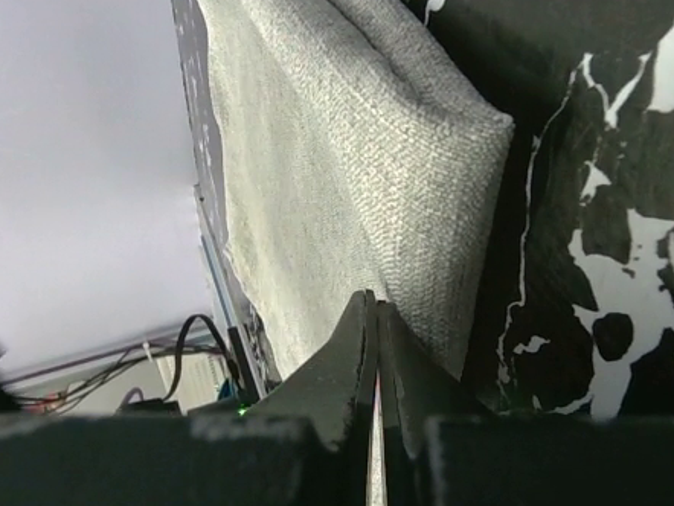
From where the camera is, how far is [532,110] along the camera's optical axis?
0.088 m

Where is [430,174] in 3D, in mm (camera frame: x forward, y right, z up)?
(99, 16, 13)

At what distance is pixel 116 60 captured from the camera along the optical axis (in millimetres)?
607

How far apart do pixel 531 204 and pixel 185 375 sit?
91.2 cm

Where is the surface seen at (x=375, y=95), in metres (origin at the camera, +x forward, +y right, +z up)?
(0.108, 0.007, 0.029)

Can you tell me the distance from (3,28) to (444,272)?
582 millimetres

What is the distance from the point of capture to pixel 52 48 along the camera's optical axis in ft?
1.897

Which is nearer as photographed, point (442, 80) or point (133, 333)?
point (442, 80)

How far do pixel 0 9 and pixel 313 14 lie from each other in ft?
1.717

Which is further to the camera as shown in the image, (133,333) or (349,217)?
(133,333)

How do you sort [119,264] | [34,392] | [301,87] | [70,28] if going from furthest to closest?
[34,392] > [119,264] > [70,28] > [301,87]

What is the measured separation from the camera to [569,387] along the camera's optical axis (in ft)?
0.318

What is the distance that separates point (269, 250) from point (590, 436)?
0.888 ft

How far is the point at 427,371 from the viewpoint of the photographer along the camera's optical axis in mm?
93

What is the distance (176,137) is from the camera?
2.312 feet

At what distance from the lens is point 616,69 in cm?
7.0

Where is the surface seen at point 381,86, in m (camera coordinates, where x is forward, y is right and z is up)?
(0.107, 0.008, 0.030)

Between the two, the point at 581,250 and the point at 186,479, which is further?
the point at 581,250

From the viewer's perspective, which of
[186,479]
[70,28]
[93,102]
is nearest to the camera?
[186,479]

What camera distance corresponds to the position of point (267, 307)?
34.7cm

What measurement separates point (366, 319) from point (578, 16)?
6.9 centimetres

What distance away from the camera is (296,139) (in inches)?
7.77

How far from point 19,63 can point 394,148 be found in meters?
0.590
